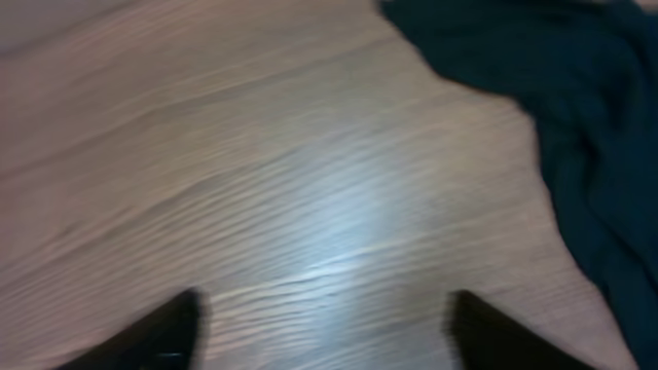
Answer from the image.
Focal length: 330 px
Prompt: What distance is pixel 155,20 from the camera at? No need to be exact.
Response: 0.41 m

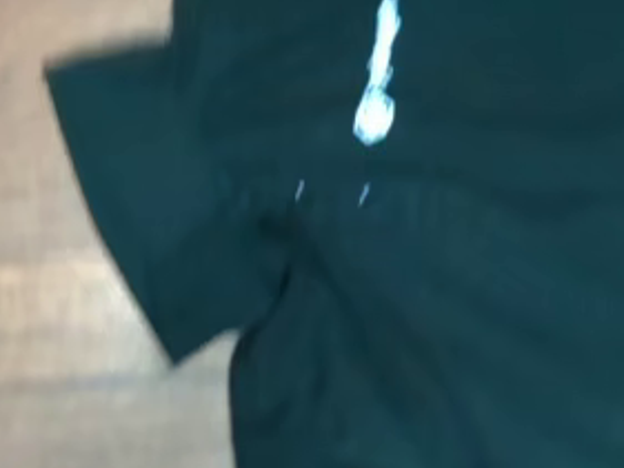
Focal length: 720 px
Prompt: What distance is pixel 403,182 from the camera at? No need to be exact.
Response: 0.46 m

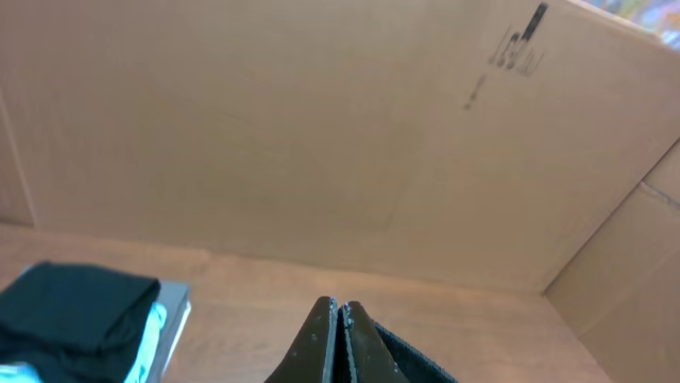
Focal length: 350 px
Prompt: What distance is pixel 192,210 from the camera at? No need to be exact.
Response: 0.81 m

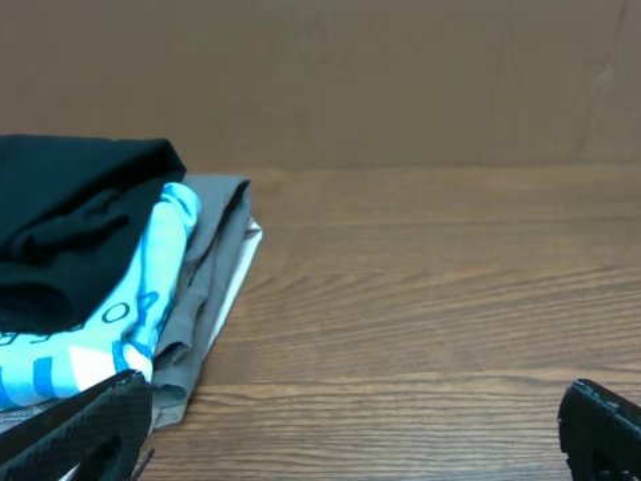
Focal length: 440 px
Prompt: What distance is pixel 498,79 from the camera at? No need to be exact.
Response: 0.54 m

